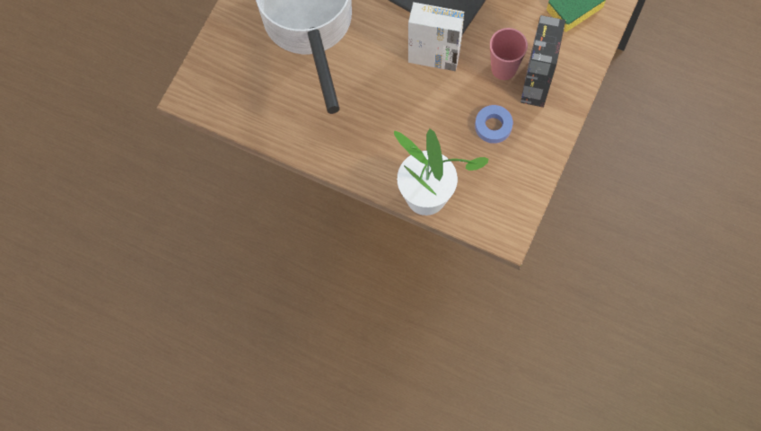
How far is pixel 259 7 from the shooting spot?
1.905m

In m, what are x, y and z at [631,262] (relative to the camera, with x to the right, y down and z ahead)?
(0.633, 0.119, 2.744)

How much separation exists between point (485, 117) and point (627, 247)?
0.984 m

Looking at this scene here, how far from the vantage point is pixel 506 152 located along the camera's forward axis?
1.913m

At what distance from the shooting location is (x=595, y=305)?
271.2cm

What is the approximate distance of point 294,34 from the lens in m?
1.905

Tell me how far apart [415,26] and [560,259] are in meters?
1.087

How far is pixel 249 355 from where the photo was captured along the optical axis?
269.1 cm

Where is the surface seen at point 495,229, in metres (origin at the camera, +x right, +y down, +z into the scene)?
(0.198, 0.024, 1.870)

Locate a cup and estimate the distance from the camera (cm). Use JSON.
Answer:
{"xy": [507, 49], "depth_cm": 194.1}

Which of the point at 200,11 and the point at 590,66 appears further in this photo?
the point at 200,11

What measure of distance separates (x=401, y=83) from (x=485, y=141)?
18.7 centimetres

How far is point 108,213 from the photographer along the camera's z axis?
110.76 inches

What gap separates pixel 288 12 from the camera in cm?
200.3

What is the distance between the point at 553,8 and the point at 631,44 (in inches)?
40.74

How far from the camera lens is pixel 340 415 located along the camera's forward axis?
2641 mm

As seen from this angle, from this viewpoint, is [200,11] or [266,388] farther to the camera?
[200,11]

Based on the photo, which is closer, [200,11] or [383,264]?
[383,264]
